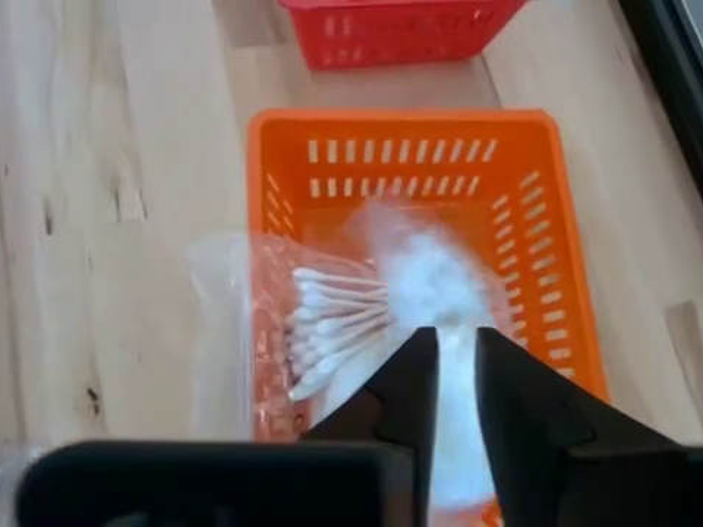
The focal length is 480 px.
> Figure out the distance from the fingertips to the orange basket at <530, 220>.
I estimate 0.098 m.
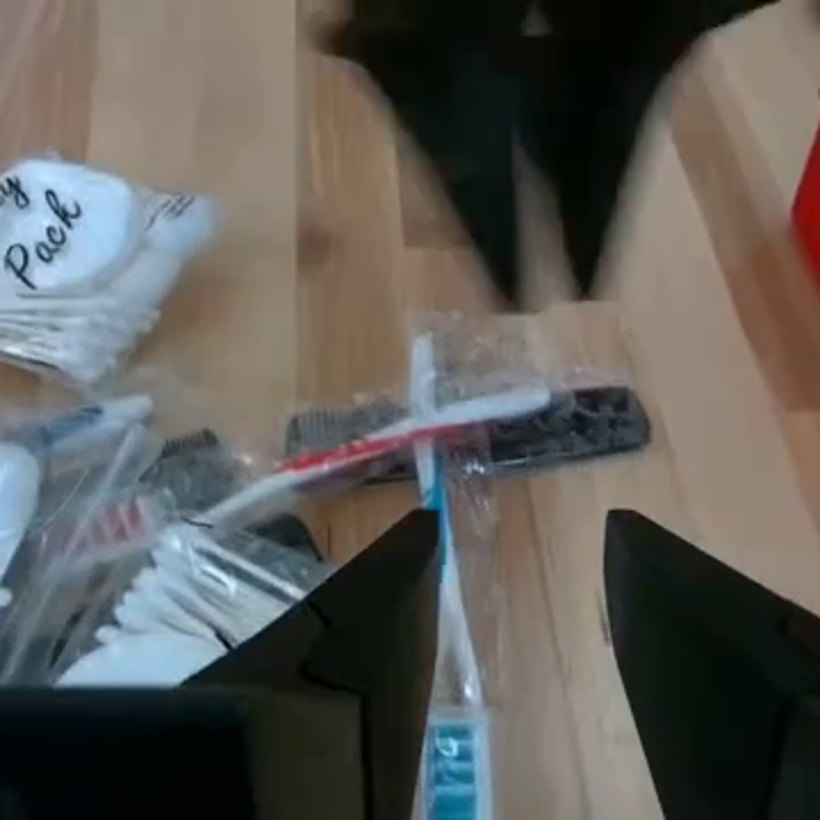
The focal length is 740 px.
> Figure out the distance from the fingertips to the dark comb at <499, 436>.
I estimate 0.146 m.
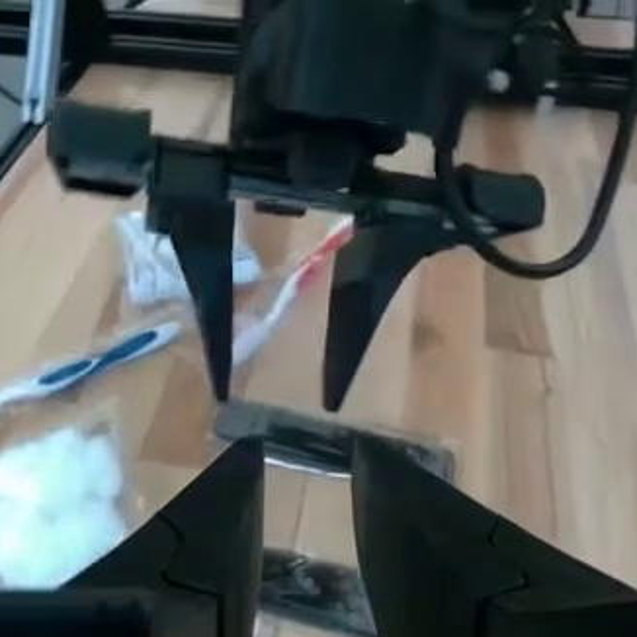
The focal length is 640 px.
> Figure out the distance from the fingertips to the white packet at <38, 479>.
I estimate 0.220 m.
